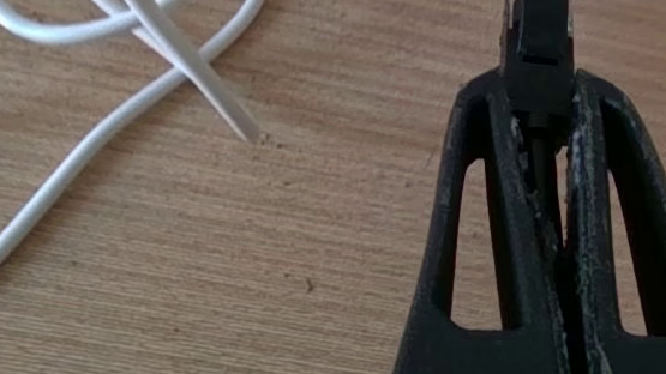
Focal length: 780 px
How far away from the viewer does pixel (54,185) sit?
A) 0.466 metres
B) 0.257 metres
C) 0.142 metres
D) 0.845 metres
C)
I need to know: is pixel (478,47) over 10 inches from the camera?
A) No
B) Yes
A)
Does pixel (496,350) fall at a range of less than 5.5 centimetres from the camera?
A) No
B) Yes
A)
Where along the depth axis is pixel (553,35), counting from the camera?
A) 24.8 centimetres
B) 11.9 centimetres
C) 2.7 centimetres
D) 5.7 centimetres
B)
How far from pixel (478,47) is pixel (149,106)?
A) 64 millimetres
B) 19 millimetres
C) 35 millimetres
A)
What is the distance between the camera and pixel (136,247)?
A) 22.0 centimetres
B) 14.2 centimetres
B)
